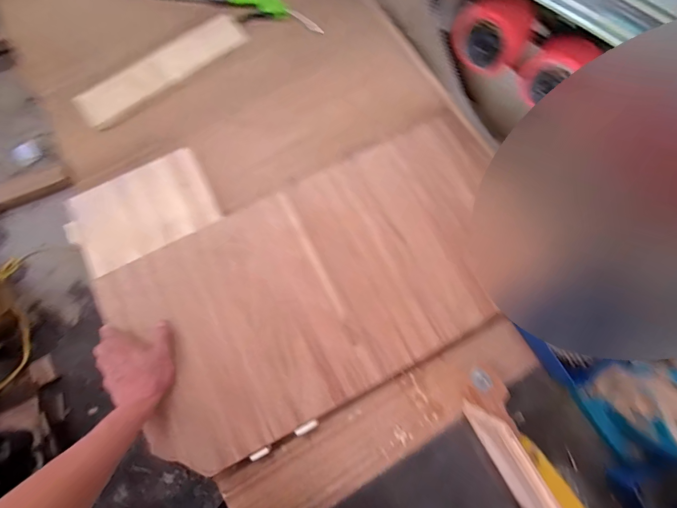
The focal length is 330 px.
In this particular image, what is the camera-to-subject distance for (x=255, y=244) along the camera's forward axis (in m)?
0.60

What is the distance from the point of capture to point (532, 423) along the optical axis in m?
0.58

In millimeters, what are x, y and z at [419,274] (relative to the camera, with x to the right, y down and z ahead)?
(147, 37, 592)

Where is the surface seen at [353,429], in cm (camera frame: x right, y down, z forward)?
(2.6, 30.2, 56.3)

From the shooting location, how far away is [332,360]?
0.56 meters

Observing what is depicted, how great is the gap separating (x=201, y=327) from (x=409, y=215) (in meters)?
0.42

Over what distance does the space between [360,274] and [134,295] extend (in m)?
0.40

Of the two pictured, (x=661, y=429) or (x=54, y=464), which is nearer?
(x=54, y=464)

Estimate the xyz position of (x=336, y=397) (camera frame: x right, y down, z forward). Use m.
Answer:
(-0.003, 0.238, 0.543)

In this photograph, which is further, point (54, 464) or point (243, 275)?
point (243, 275)

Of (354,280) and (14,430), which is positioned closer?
(354,280)

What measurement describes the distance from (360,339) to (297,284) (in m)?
0.15

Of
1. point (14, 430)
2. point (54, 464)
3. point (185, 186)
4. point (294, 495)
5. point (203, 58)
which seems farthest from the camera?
point (14, 430)

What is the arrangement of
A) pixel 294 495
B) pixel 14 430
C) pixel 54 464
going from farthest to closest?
pixel 14 430, pixel 294 495, pixel 54 464

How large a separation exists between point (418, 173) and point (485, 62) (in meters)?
0.21

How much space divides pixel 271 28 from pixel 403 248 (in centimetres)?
59.6

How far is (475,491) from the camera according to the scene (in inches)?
21.63

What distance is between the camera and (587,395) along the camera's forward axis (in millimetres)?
538

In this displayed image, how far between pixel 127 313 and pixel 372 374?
434 mm

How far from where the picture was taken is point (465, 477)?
1.834ft

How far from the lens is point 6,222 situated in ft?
4.68

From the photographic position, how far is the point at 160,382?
20.13 inches

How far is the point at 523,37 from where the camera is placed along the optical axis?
50.7cm
